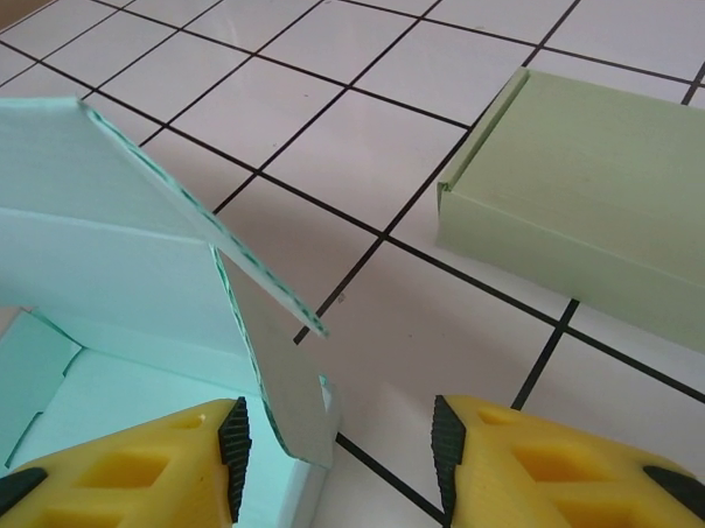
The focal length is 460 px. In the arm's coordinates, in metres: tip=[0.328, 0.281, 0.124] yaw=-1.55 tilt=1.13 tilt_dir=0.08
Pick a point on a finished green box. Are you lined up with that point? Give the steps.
Finished green box: at (573, 187)
Going straight down, the gripper lands at: (382, 514)
Gap right in the picture ≈ 0.099 m
Gap up in the picture ≈ 0.119 m
Picture right, in the arm's axes = (cos(yaw), sin(yaw)) = (cos(-1.55), sin(-1.55)) = (0.021, -1.000)
Picture up, in the arm's axes = (-sin(yaw), cos(yaw)) = (1.000, 0.021)
Move = gap right × picture right + gap up × picture up = 0.099 × (0.021, -1.000) + 0.119 × (1.000, 0.021) = (0.121, -0.097) m
Target = tip + move = (0.328, 0.281) + (0.121, -0.097) = (0.449, 0.184) m
Distance to move = √(0.121² + (-0.097)²) = 0.155 m
Lined up (within 0.02 m)? 0.155 ≥ 0.02, so no
